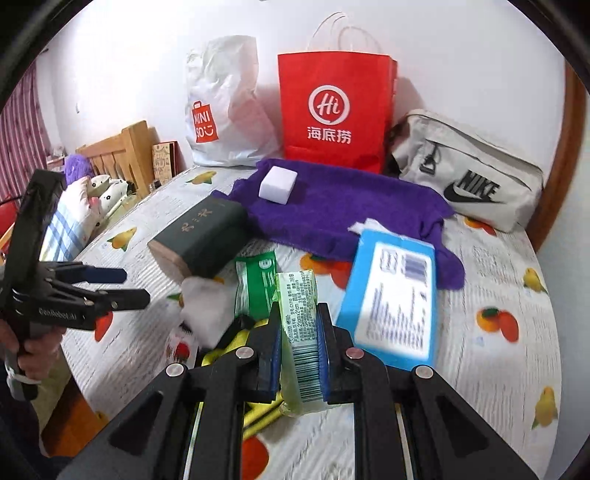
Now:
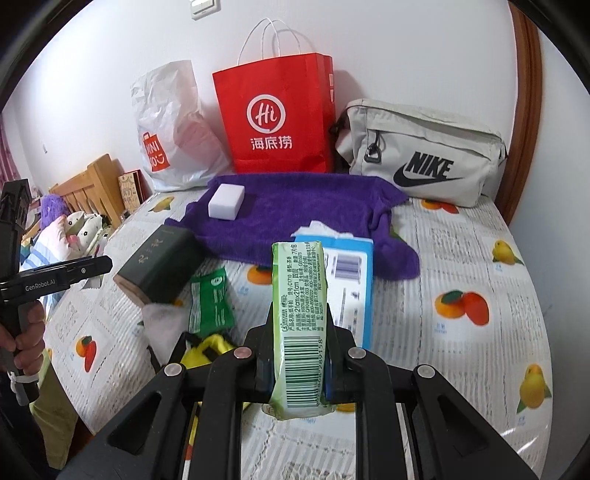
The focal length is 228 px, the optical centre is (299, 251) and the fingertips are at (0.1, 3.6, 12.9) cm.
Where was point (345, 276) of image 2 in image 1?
[413, 276]
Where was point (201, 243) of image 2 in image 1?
[253, 221]
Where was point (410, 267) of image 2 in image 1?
[457, 278]
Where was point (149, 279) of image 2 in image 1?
[195, 250]
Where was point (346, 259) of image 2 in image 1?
[413, 260]
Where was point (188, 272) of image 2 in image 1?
[233, 250]
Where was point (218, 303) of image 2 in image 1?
[268, 287]
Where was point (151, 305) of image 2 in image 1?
[192, 278]
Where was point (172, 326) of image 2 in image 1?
[215, 305]
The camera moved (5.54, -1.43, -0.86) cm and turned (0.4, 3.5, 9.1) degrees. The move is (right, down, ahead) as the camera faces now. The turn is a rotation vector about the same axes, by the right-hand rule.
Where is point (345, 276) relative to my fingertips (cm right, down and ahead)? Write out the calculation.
Same point in image 1: (413, 276)
Lens distortion: too large to triangulate
Depth by eye ≈ 21.2 cm
Right of the camera = (x − centre x) × depth / focal length = (345 − 299) × 21.2 / 228 = 4.3 cm
Down from the camera = (y − centre y) × depth / focal length = (276 − 251) × 21.2 / 228 = 2.3 cm
Offset = (right, down, depth) − fingertips = (4.3, 2.3, 21.2) − (0.1, 3.6, 12.9) = (4.2, -1.3, 8.3) cm
Between the fingers? no
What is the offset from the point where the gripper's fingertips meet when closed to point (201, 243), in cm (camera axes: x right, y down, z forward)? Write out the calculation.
Same point in image 1: (253, 221)
Lens distortion: too large to triangulate
Depth by eye ≈ 31.0 cm
Right of the camera ≈ -14.3 cm
Down from the camera ≈ -1.1 cm
Offset = (right, down, depth) − fingertips = (-14.3, -1.1, 31.0) − (0.1, 3.6, 12.9) = (-14.4, -4.7, 18.1) cm
Between the fingers? no
